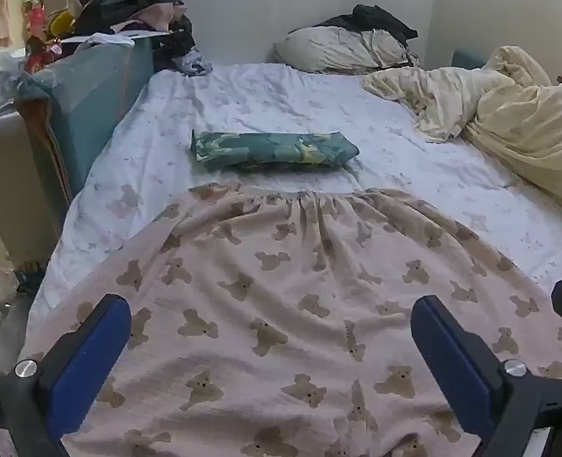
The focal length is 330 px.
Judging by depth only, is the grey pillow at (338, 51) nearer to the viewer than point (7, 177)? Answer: no
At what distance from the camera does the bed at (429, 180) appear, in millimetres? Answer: 625 mm
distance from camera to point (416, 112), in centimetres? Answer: 101.7 cm
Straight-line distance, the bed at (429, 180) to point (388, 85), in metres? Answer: 0.724 m
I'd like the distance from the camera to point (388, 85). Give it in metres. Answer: 1.171 m
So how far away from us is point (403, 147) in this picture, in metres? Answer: 0.725 m
